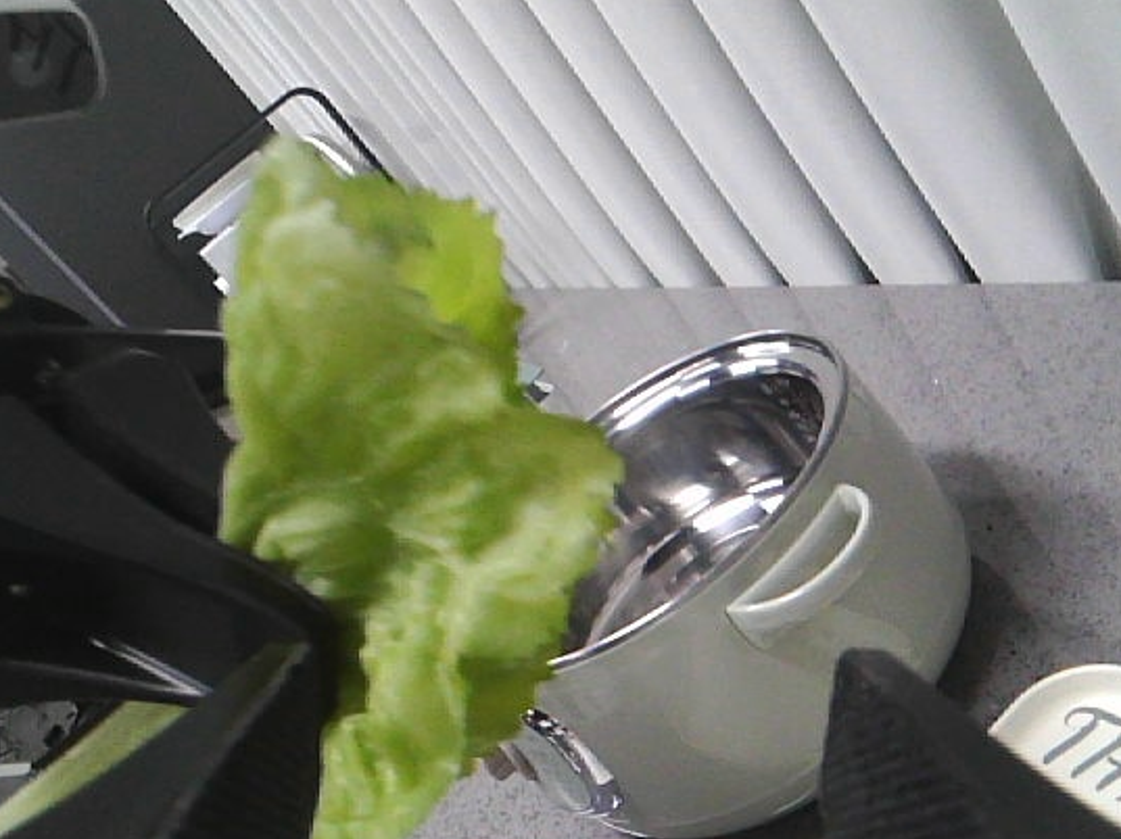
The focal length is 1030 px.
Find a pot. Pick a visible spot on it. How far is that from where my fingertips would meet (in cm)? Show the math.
Where the fingertips would meet: at (577, 724), depth ≈ 12.0 cm
Pot: at (785, 537), depth ≈ 41.2 cm
Forward = object depth − fingertip depth = 41.2 − 12.0 = 29.2 cm
Right of the fingertips ≈ 8.3 cm
Down from the fingertips ≈ -0.2 cm
Straight-line distance = √(forward² + right² + down²) = √(29.2² + 8.3² + (-0.2)²) = 30.4 cm
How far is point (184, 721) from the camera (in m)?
0.095
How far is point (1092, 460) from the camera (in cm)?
55.4
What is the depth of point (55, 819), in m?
0.079
